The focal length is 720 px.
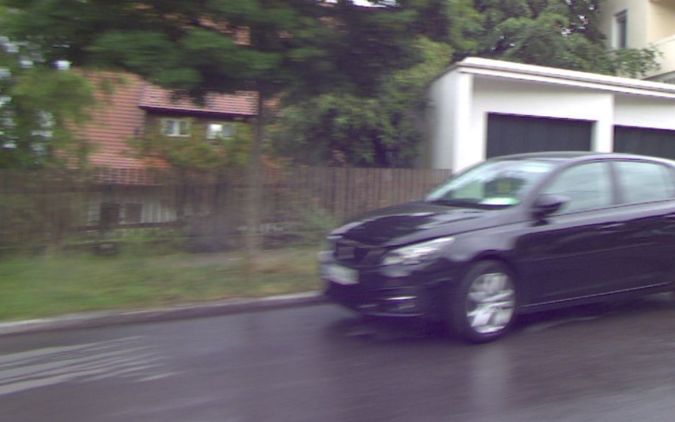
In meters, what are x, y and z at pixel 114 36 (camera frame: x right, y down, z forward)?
(-1.99, -1.51, 6.61)

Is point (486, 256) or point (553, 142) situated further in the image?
point (553, 142)

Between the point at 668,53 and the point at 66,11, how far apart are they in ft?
60.8

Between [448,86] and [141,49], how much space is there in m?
7.31

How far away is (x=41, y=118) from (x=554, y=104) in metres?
8.97

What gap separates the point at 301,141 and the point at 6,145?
533cm

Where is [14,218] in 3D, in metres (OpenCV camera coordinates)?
(-4.35, 0.06, 10.43)

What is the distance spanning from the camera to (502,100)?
13475mm

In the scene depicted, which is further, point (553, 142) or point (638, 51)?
point (638, 51)

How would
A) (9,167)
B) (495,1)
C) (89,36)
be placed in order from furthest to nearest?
(495,1) → (9,167) → (89,36)

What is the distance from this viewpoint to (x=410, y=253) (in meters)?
5.50

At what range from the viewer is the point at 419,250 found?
17.4ft

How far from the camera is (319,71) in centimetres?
820

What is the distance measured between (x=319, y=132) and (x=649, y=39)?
42.5ft

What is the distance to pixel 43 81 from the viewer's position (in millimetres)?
10488

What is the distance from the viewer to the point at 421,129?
14839 mm

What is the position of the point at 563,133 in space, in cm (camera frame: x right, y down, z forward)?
(454, -147, 1392)

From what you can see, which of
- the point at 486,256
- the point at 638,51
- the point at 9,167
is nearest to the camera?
the point at 486,256

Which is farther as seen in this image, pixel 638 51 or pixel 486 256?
pixel 638 51

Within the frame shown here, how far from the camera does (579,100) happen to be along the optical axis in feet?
44.8

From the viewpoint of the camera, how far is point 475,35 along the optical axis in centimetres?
2197

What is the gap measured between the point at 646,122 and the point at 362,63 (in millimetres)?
8653

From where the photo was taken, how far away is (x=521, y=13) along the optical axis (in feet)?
74.2
